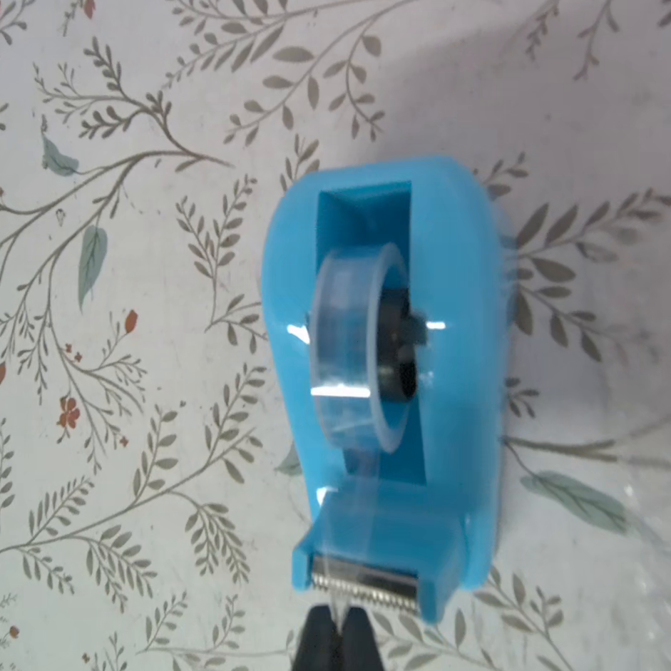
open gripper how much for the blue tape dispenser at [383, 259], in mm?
52mm.

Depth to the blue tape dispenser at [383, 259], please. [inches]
3.9in.

